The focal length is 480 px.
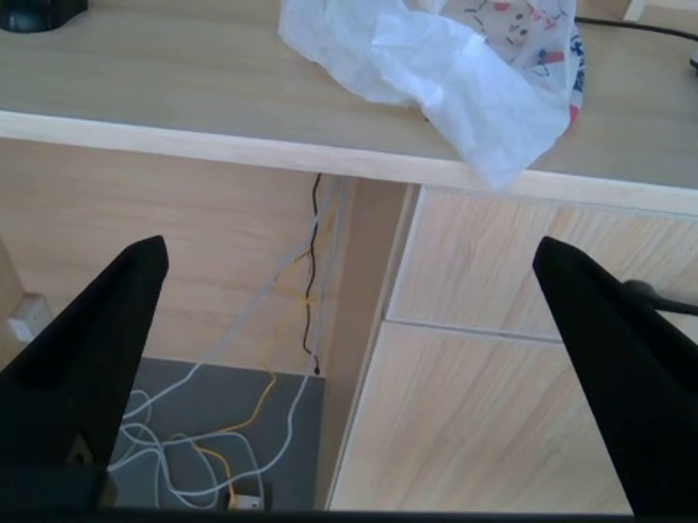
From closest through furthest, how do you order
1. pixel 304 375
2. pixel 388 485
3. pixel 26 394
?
pixel 26 394
pixel 388 485
pixel 304 375

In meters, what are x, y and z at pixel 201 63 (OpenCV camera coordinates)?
(-0.113, -0.152, 0.364)

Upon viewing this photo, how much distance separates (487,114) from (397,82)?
50mm

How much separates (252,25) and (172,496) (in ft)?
3.093

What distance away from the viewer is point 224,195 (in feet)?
2.849

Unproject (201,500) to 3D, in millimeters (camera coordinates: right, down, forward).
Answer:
(-314, 510, 993)

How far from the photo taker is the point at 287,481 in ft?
3.386

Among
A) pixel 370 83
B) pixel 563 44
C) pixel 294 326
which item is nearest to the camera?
pixel 370 83

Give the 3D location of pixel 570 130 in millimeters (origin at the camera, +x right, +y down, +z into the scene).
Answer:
(153, -91, 343)

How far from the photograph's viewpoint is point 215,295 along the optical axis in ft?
3.406

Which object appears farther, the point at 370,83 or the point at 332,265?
the point at 332,265

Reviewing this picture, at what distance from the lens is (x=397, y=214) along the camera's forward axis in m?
0.344

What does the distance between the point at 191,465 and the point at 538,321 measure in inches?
35.69

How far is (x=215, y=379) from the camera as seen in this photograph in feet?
3.834

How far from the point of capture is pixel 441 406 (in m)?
0.470

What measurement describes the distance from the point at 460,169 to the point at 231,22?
0.283 meters

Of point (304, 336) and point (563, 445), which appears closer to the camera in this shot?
point (563, 445)

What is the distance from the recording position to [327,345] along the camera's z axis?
1.111 metres

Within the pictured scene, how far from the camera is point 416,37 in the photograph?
0.240 m

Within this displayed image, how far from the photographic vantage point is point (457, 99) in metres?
0.260

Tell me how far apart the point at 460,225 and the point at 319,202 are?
1.757 feet

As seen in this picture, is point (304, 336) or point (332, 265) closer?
point (332, 265)
